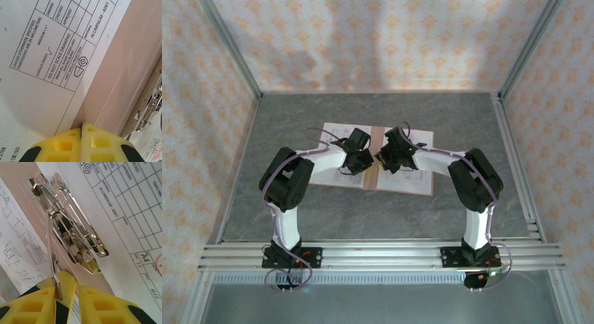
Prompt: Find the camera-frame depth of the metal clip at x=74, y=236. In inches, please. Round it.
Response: 4 inches

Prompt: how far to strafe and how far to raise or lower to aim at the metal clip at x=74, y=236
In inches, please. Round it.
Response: right 0 inches, up 1 inch

